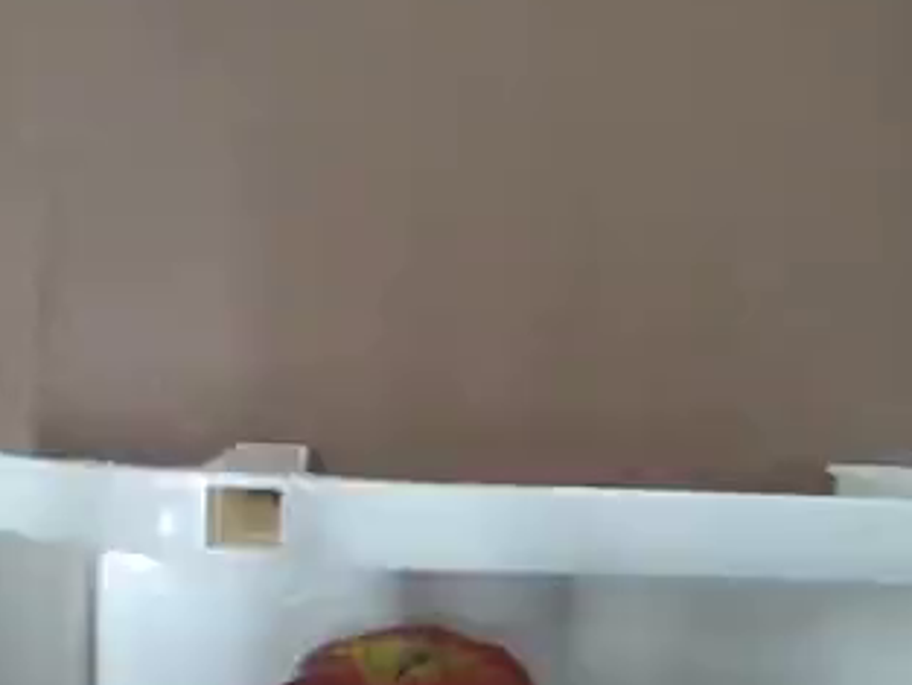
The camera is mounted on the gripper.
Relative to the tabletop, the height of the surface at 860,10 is 0.0 cm.
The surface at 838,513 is 11.0 cm above the tabletop.
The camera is 25.6 cm above the tabletop.
